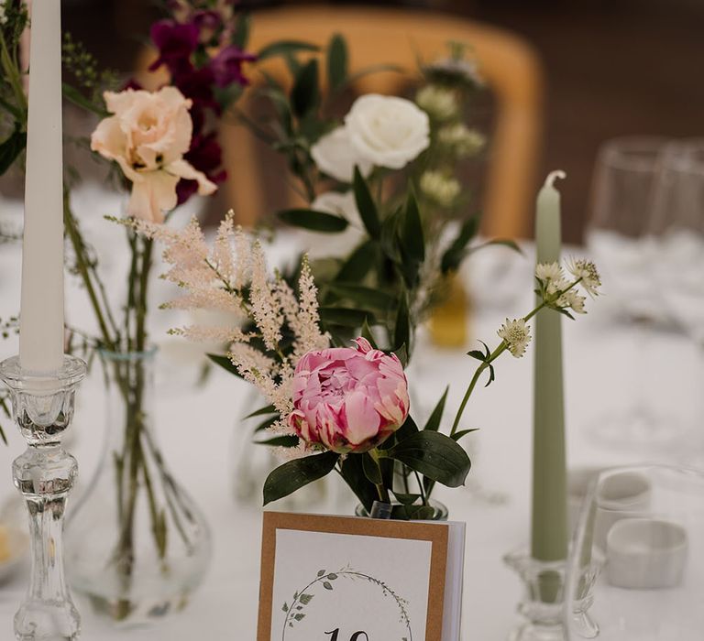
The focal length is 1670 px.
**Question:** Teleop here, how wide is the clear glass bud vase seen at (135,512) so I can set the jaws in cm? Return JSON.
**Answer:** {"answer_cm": 7}

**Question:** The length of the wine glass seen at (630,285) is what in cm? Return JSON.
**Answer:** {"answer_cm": 24}

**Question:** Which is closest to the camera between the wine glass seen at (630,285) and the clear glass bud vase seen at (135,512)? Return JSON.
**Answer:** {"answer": "clear glass bud vase"}

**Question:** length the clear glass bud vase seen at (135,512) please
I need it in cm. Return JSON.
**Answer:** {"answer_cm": 15}

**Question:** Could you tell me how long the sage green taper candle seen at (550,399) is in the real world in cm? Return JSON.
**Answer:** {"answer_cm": 20}

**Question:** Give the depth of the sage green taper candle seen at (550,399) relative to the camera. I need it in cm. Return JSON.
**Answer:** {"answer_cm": 87}

